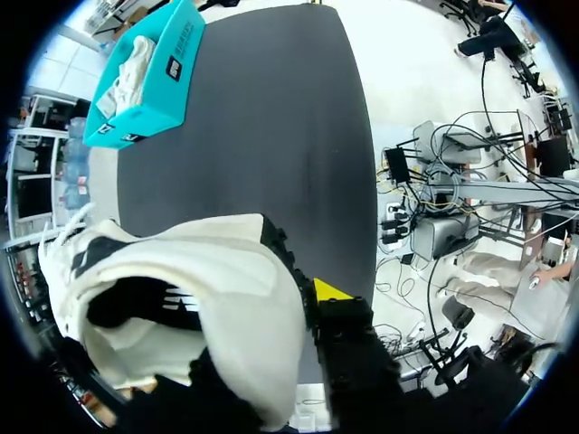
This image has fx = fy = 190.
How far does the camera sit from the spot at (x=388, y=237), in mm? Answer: Approximately 978 mm
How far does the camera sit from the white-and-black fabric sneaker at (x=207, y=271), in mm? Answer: Approximately 73 mm
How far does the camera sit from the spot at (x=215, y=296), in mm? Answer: Approximately 67 mm
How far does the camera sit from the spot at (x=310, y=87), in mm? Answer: Approximately 340 mm
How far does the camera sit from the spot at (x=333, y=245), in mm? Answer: Approximately 377 mm
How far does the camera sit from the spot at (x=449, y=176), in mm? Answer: Approximately 793 mm
